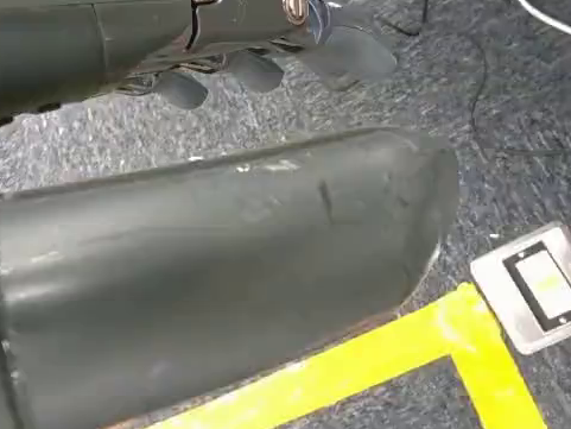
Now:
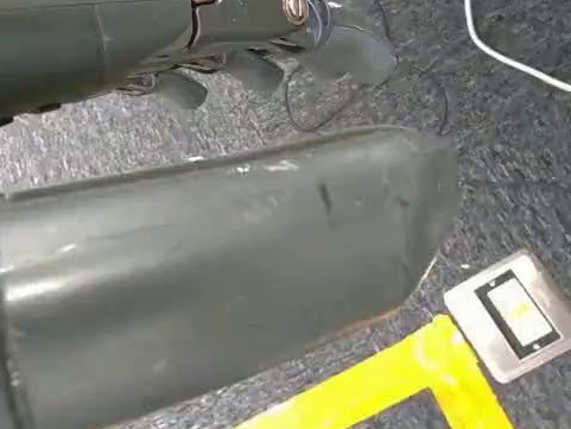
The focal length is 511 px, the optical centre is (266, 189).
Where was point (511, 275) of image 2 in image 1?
[541, 246]
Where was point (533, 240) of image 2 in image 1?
[567, 212]
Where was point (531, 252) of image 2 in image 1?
[564, 224]
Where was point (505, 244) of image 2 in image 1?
[537, 214]
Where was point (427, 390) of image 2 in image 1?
[448, 357]
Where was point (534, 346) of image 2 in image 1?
[561, 319]
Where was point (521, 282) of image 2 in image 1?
[552, 254]
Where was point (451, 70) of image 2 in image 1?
[492, 32]
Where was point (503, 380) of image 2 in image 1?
[526, 352]
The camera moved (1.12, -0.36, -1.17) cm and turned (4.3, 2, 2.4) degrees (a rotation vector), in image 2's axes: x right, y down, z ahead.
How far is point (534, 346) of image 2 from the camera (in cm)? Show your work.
Match in image 1: (561, 319)
Lens distortion: small
Without the rotation = (561, 319) rotated by (-4.3, -2, -2.4) degrees = (550, 345)
Shift in x = 550 - 534 = 16 px
Pixels from centre = 550 - 266 = 284 px
Depth = (focal length · move right - pixels from centre · move ahead) / shift = (511 · 1.12 - 284 · (-1.17)) / 16 = (572.32 - (-332.28)) / 16 = 904.6 / 16 = 56.5 cm
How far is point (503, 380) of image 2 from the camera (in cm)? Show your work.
Match in image 1: (526, 352)
Lens distortion: small
Without the rotation = (526, 352) rotated by (-4.3, -2, -2.4) degrees = (518, 381)
Shift in x = 518 - 503 = 15 px
Pixels from centre = 518 - 266 = 252 px
Depth = (focal length · move right - pixels from centre · move ahead) / shift = (511 · 1.12 - 252 · (-1.17)) / 15 = (572.32 - (-294.84)) / 15 = 867.16 / 15 = 57.8 cm
